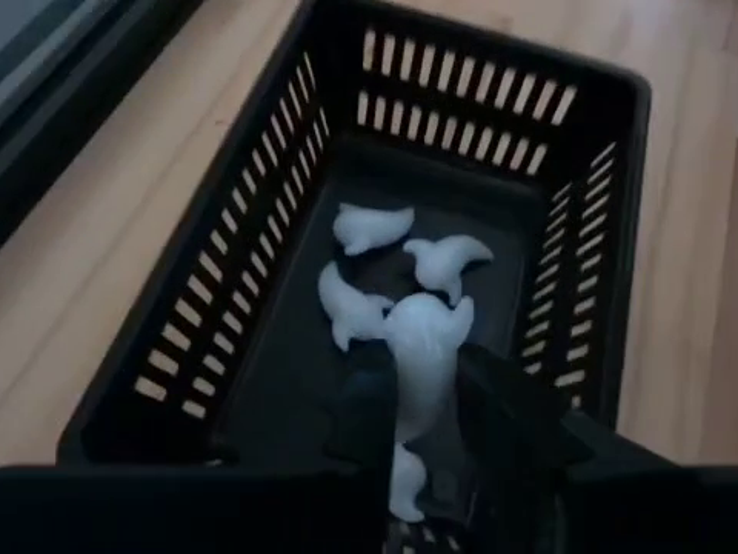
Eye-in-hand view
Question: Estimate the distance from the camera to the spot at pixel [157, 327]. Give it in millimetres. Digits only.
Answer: 121

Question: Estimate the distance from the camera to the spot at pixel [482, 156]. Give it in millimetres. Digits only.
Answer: 189

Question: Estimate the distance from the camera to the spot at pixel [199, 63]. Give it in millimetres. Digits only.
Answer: 218

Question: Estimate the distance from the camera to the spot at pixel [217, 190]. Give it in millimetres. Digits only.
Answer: 134

